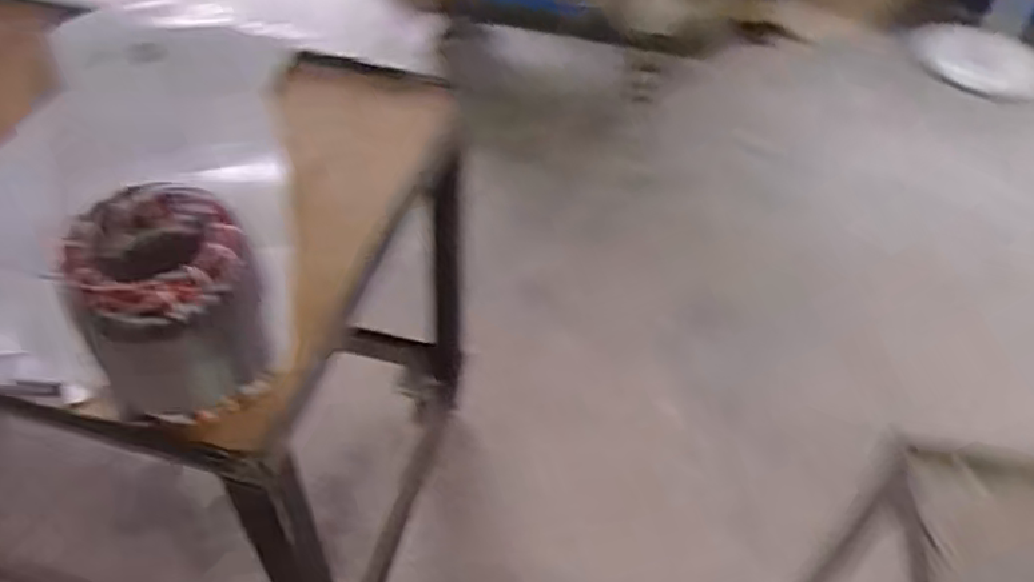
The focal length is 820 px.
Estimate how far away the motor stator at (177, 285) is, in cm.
71.6
